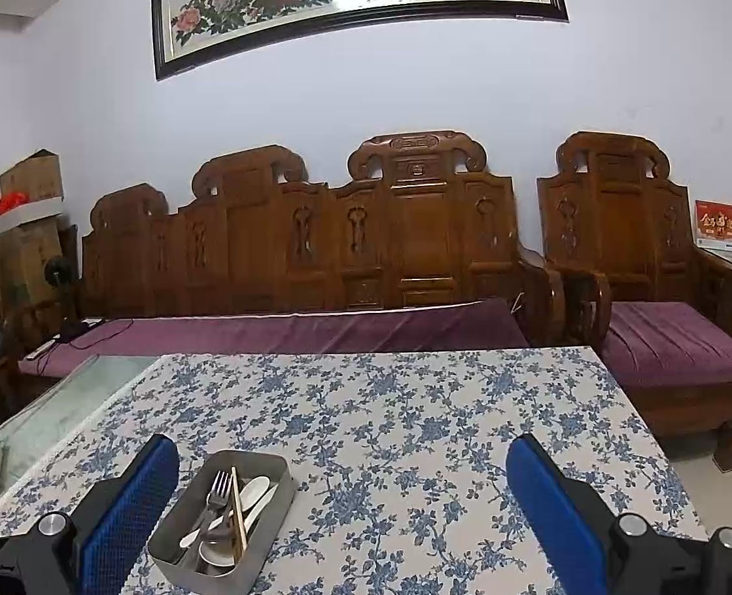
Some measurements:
Is point (640, 328) less than 0.46 m away from where the picture was taken?
Answer:
No
What depth would a depth sensor at the camera report for point (263, 367)?
Answer:
About 0.88 m
Is point (94, 33) nearer to the point the photo was taken from than point (306, 338)?
Answer:
No
